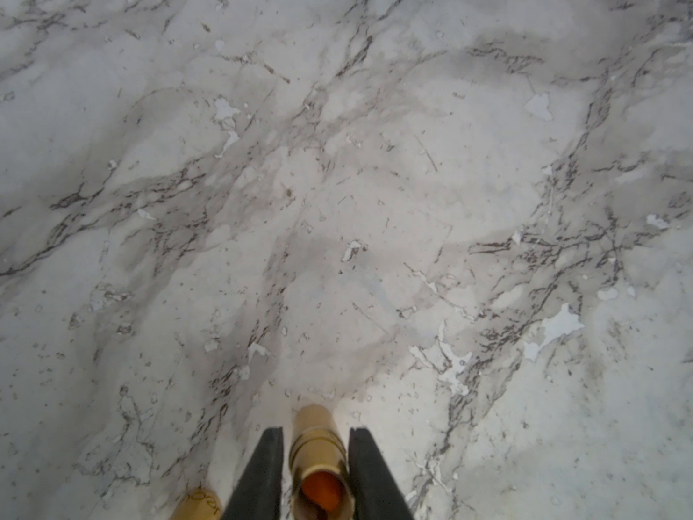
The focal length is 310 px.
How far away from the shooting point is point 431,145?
0.165 m

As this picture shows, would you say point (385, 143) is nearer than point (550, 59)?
Yes

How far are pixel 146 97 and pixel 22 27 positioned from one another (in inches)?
2.85

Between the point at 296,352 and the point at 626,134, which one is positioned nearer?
the point at 296,352

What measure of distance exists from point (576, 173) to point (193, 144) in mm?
195

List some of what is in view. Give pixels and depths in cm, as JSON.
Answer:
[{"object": "gold lipstick", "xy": [319, 467], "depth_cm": 7.8}, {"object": "bench", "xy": [346, 170], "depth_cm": 15.6}]

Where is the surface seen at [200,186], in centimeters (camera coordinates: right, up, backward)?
(-7.0, 3.2, -14.3)

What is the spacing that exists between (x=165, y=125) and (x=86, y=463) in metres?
0.143

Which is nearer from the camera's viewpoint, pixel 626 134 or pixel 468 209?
pixel 468 209

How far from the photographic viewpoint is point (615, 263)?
17.1 cm

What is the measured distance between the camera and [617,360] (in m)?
0.162

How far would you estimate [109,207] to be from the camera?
0.441 ft

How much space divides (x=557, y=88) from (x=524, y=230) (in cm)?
7.9

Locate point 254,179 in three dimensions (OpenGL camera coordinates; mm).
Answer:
(-45, 36, -148)

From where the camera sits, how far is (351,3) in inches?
6.77

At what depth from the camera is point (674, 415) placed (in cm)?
16.2

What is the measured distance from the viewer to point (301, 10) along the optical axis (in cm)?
16.7

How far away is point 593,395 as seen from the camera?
0.157m
